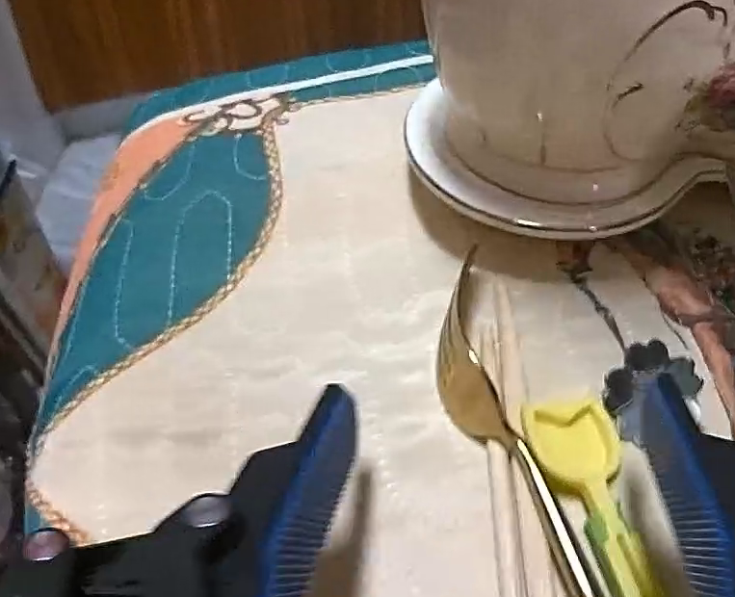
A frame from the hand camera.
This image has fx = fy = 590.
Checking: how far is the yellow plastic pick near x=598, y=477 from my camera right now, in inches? Close to 5.1 in.
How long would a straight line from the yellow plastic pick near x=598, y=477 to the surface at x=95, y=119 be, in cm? Close to 125.5 cm.
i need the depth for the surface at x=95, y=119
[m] 1.130 m.
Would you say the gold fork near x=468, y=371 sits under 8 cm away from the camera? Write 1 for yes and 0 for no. 0
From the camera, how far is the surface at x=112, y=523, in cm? Maybe 13.7 cm.
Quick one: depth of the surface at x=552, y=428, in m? About 0.143 m.
